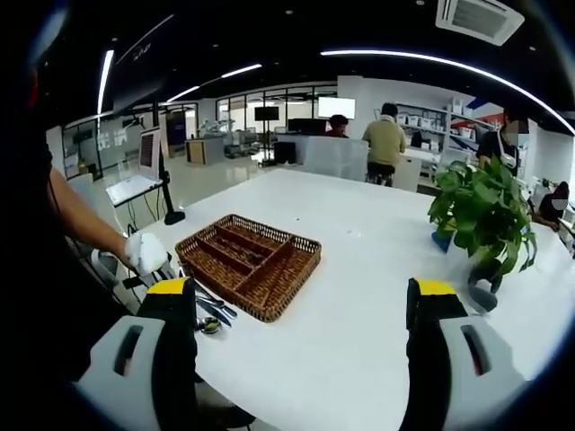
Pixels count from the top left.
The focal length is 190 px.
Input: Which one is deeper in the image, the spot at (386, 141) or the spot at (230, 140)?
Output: The spot at (230, 140).
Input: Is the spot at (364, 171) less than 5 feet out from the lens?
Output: Yep.
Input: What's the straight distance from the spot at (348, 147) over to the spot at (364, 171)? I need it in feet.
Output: Roughly 0.7 feet.
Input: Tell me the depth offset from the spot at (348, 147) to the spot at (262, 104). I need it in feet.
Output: Roughly 14.3 feet.
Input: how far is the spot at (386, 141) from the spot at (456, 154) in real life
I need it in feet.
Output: Roughly 3.6 feet.
